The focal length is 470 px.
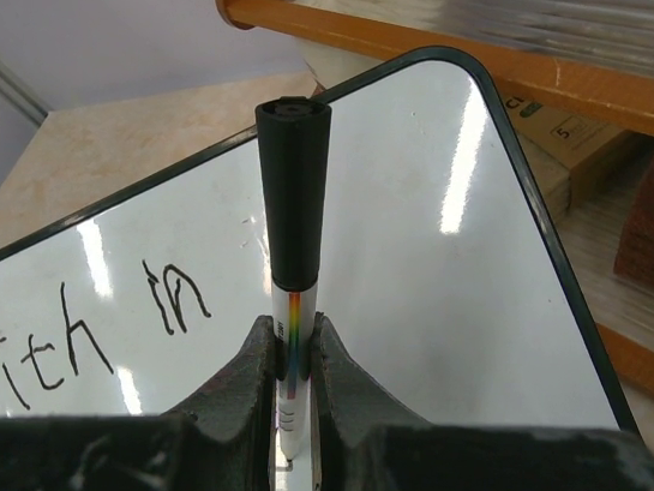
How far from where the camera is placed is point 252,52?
0.56 metres

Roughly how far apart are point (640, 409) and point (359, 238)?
188 mm

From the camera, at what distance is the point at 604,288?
0.30 meters

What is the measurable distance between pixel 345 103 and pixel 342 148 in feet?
0.06

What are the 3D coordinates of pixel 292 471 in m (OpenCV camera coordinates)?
(-0.015, 0.098, 0.200)

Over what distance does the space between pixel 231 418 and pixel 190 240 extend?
6.00 inches

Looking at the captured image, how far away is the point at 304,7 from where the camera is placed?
307mm

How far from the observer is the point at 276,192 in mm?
86

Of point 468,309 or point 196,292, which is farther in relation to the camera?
point 196,292

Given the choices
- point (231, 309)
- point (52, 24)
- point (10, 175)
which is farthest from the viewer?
point (10, 175)

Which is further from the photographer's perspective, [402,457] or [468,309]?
[468,309]

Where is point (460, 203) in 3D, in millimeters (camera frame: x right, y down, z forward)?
(53, -17, 191)

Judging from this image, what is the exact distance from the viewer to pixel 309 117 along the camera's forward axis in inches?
2.99

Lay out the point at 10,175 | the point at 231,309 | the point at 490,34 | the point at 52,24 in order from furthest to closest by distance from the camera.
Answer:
the point at 10,175
the point at 52,24
the point at 490,34
the point at 231,309

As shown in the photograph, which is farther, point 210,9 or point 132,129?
point 132,129

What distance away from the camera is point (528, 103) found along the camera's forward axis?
1.009 ft

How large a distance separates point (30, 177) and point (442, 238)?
660mm

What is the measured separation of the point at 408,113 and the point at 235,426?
0.517 ft

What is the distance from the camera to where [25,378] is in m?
0.23

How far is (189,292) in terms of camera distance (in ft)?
0.71

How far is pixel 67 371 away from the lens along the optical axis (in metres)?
0.23

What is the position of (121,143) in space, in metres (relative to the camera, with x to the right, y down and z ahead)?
(-0.268, -0.133, 0.607)

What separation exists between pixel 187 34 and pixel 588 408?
1.851ft
